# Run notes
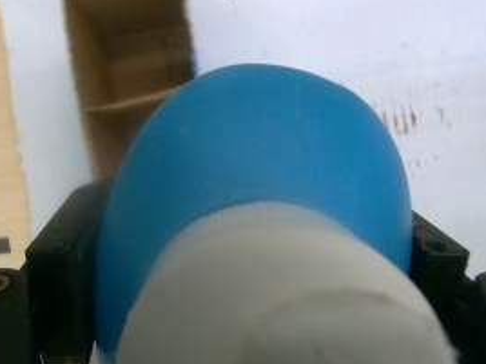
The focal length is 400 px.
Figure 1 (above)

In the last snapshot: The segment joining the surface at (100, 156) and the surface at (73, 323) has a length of 0.283 metres.
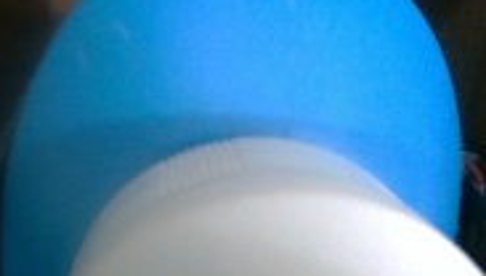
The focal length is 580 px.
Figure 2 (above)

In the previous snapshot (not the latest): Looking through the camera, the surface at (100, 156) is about 0.331 metres away.
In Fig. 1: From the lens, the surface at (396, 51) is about 0.497 metres away.
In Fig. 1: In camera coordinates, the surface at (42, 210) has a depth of 0.479 metres.
